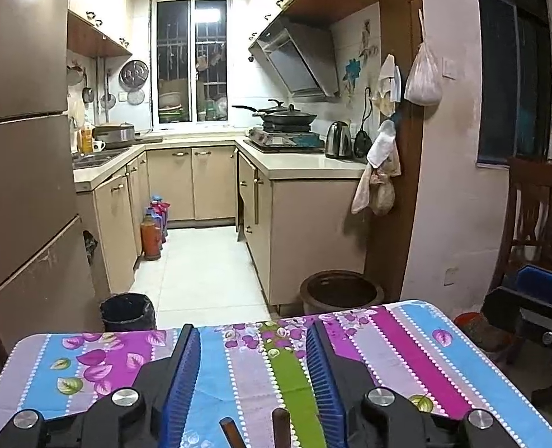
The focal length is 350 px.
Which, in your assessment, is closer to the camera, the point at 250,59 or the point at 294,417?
the point at 294,417

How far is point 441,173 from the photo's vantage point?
54.31 inches

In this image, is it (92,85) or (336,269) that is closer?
(336,269)

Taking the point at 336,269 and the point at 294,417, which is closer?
the point at 294,417

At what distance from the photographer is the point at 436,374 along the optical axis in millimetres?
439

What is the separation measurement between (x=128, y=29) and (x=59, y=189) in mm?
2446

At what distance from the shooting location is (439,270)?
1.562m

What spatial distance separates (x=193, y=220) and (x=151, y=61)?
5.369ft

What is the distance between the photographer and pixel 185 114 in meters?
3.235

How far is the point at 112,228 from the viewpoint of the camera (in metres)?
1.662

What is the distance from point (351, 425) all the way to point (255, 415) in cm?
36.0

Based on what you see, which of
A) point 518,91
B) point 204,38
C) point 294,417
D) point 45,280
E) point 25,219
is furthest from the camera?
point 204,38

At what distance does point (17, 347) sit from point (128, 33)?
9.766ft

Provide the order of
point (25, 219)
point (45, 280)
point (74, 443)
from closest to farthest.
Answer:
1. point (74, 443)
2. point (25, 219)
3. point (45, 280)

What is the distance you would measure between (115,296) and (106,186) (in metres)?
0.551

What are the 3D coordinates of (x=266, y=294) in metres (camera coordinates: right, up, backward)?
(-0.050, -0.385, -1.855)

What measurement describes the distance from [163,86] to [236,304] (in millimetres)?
2322

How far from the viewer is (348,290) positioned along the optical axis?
1.648 metres

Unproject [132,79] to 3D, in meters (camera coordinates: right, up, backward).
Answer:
(-1.332, 1.391, -2.862)

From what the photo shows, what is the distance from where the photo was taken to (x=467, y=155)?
1393 mm

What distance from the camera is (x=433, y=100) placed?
3.977 feet

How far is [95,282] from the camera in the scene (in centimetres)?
150.9

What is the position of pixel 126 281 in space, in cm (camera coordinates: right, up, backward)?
(-87.6, -33.6, -187.5)
